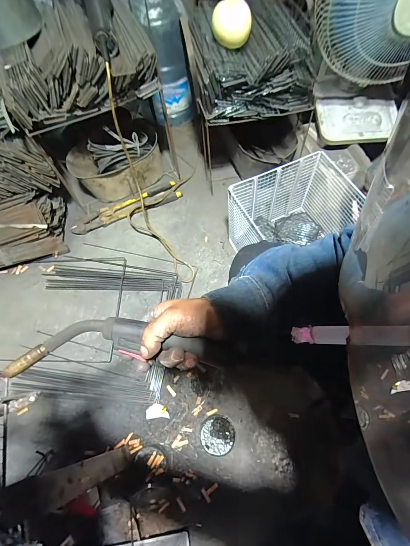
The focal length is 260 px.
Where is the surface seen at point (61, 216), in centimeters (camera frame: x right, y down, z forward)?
(-51.1, -19.6, 100.0)

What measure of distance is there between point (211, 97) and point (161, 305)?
660mm

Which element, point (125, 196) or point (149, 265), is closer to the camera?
point (149, 265)

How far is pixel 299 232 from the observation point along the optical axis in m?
0.919

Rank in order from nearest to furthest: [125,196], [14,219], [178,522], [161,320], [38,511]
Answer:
[161,320], [38,511], [178,522], [14,219], [125,196]

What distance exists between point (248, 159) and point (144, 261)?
502mm

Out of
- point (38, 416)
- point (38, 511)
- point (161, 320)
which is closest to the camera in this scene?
point (161, 320)

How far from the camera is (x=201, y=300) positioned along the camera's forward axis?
29.7 cm

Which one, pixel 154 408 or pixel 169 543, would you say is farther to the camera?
pixel 154 408

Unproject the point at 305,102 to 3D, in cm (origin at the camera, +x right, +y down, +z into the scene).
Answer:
(29.6, -48.9, 78.7)

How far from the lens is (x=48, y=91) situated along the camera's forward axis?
720 mm

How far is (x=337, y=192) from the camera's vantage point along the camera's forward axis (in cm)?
78.9

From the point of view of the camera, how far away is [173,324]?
0.277 metres

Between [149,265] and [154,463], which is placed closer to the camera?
[154,463]

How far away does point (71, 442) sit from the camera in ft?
2.324

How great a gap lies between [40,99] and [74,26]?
0.204 m

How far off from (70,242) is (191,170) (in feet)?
1.808

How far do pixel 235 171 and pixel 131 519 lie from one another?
3.751 feet

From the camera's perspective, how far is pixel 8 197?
0.867m

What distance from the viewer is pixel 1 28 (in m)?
0.701

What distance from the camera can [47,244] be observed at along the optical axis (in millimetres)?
921

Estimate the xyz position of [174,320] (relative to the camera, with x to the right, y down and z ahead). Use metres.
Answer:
(-0.031, 0.052, 0.278)

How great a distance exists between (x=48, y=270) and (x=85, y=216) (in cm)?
23.6
